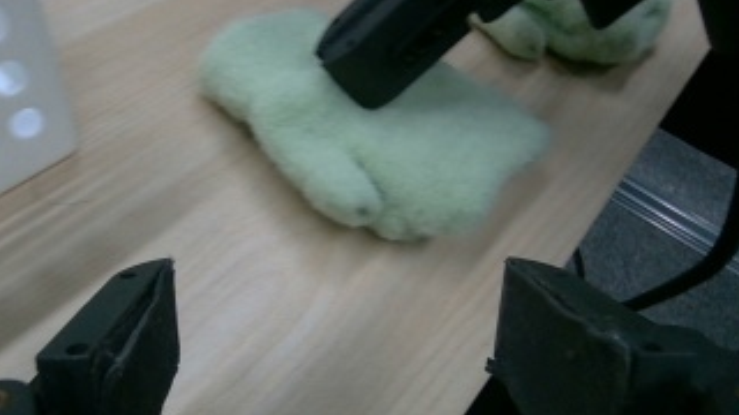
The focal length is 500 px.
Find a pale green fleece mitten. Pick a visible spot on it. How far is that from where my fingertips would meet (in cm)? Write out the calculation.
Where the fingertips would meet: pixel (343, 287), depth: about 11.4 cm
Pale green fleece mitten: pixel (400, 167), depth: about 15.0 cm
Forward = object depth - fingertip depth = 15.0 - 11.4 = 3.6 cm
Right of the fingertips: about 2.0 cm
Down from the fingertips: about -3.3 cm
Distance = sqrt(forward^2 + right^2 + down^2) = sqrt(3.6^2 + 2.0^2 + (-3.3)^2) = 5.3 cm
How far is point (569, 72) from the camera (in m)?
0.221
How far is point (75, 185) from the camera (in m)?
0.156
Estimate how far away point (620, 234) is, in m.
1.038
